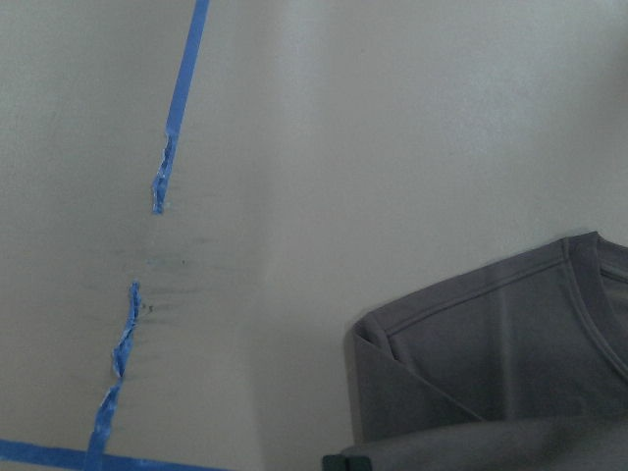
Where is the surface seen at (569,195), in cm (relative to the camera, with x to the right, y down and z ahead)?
(17.1, -2.9, 30.6)

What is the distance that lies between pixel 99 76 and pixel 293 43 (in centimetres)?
13.7

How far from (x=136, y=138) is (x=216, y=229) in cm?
8.3

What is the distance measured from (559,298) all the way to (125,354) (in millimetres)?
266

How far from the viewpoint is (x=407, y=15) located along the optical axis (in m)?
0.340

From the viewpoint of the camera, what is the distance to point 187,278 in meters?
0.279

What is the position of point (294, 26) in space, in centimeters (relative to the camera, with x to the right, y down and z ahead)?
(-1.4, -15.4, 33.2)

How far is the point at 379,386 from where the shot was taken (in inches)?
10.45

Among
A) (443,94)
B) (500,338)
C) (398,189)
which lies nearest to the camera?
(500,338)

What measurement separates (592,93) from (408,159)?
148 millimetres

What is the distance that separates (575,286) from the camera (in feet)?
0.946

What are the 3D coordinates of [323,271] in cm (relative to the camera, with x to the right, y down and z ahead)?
(0.6, 2.1, 28.4)

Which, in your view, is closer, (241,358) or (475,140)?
(241,358)

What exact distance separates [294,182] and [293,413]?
14.2 cm

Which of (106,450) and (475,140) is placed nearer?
(106,450)

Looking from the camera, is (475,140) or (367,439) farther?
(475,140)

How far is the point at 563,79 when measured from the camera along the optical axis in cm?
33.2

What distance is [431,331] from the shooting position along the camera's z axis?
0.277 m

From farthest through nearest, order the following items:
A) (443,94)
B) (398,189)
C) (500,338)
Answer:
(443,94)
(398,189)
(500,338)

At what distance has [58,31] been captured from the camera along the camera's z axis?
1.056 ft

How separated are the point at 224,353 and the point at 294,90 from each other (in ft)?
0.596

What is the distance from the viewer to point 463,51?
0.334 m

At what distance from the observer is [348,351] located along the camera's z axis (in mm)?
272
